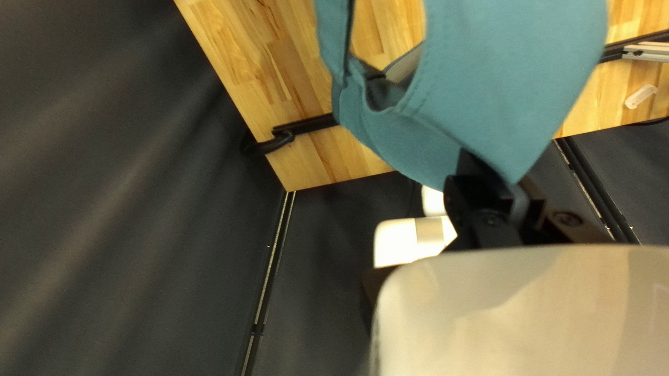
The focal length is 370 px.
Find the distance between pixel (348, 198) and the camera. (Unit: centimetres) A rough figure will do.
108 centimetres or so.
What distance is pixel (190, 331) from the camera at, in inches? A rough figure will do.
I'd estimate 25 inches.
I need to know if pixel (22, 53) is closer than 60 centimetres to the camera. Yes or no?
yes
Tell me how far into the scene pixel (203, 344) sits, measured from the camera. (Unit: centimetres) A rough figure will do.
Somewhere near 68 centimetres.
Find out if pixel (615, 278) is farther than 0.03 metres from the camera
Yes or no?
yes
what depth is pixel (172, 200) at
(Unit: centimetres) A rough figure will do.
The camera is 63 centimetres from pixel (172, 200).
